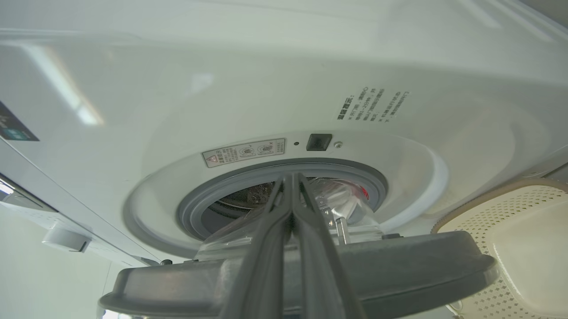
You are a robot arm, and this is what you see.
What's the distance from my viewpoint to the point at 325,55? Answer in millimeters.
136 mm

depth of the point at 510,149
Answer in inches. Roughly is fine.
10 in

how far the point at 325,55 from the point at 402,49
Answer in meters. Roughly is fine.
0.05 m

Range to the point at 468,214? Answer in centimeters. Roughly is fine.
38 cm

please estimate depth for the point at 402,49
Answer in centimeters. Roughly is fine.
14 cm

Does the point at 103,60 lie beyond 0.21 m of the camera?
no

